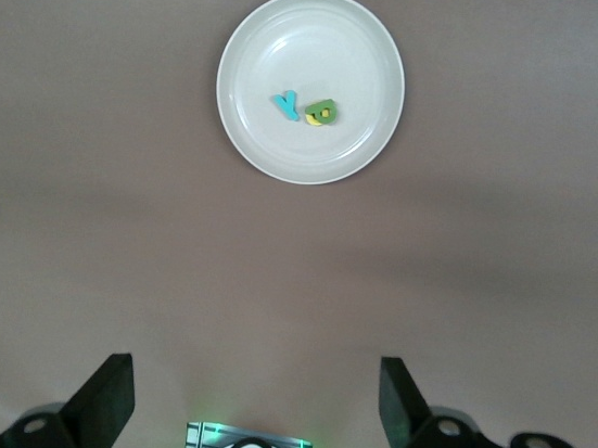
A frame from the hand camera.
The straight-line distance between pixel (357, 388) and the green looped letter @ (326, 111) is 396 mm.
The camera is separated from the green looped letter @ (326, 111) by 460 mm.
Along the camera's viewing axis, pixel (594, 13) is 427 mm out.
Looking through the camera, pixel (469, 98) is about 460 mm away.
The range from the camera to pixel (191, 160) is 496 mm.
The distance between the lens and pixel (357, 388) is 611 mm.
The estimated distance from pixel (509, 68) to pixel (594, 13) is 92 mm.
